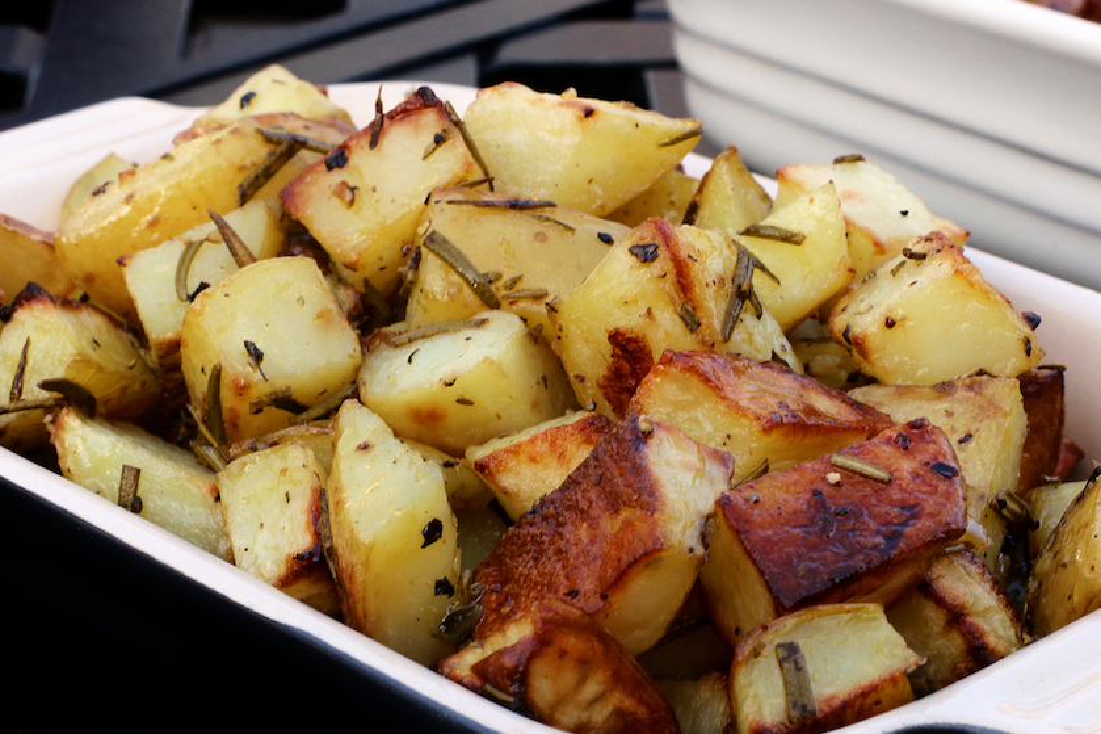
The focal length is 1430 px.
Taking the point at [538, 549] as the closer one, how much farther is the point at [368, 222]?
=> 52 millimeters
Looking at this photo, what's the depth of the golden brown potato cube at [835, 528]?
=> 191 millimeters
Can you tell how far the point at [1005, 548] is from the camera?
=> 236 millimeters
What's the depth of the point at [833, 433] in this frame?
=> 211 millimeters
